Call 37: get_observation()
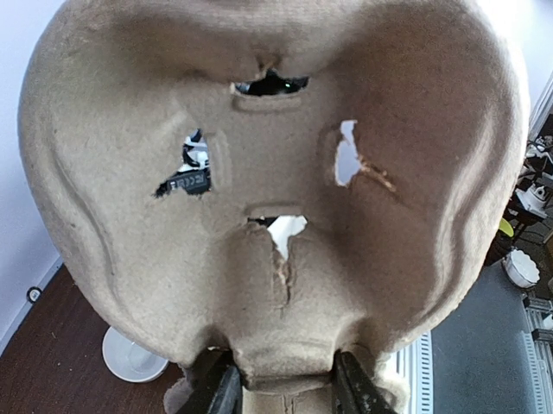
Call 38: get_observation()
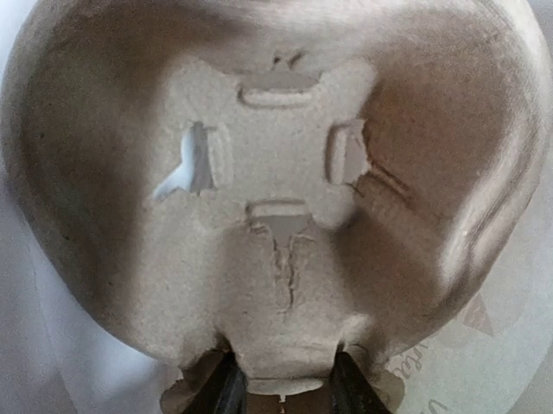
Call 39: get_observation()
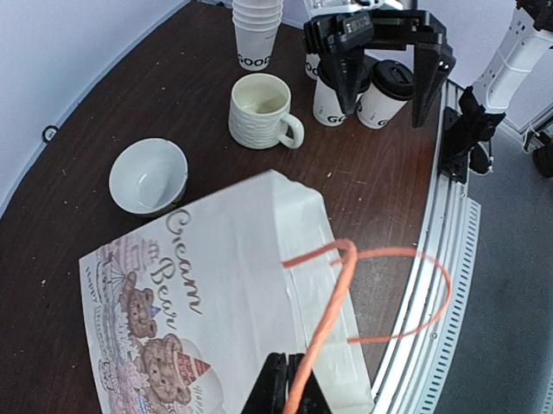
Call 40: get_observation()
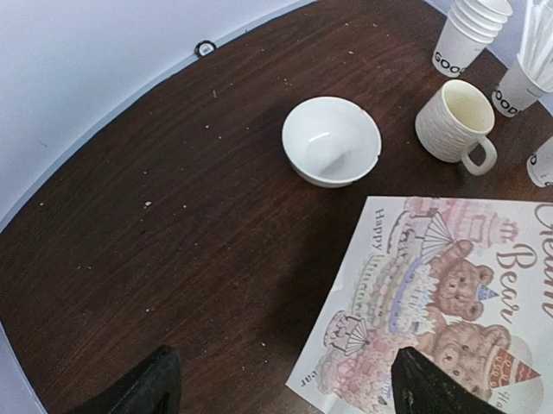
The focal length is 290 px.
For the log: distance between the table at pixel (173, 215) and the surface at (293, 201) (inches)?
roughly 6.2 inches
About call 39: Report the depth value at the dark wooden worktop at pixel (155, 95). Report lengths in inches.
roughly 19.3 inches
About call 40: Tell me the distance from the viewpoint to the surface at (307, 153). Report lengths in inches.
roughly 14.7 inches
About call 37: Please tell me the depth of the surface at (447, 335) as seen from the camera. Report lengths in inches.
roughly 21.6 inches
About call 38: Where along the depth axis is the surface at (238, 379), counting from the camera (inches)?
roughly 3.1 inches
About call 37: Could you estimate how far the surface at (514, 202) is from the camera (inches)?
roughly 41.1 inches
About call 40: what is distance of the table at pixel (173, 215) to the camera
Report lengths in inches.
roughly 14.3 inches
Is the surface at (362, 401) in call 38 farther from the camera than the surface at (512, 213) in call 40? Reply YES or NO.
NO
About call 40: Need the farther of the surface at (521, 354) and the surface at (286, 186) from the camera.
the surface at (286, 186)
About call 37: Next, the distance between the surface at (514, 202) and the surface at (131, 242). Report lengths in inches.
roughly 57.7 inches
